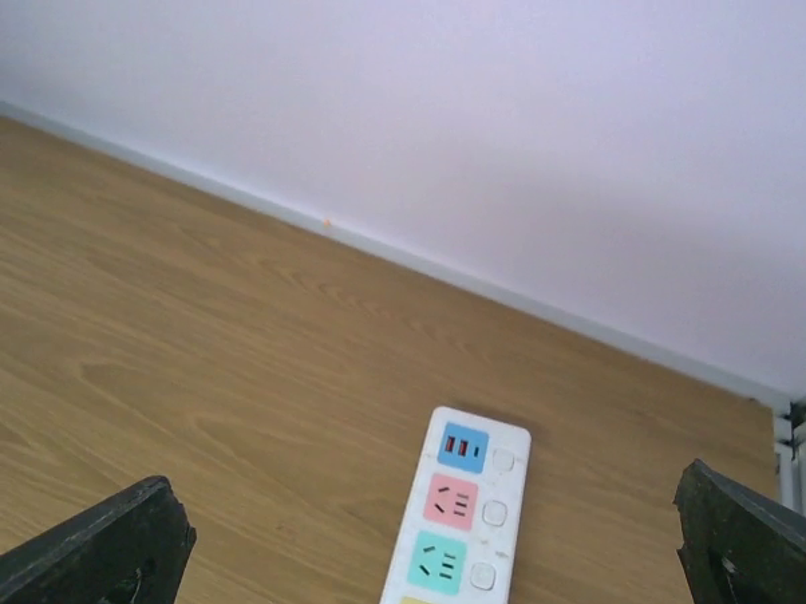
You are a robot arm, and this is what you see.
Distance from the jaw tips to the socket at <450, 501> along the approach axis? Approx. 8.0 inches.
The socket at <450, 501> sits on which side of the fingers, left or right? Right.
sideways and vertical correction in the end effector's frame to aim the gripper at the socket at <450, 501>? Right: 0.5 inches, then down: 7.9 inches.
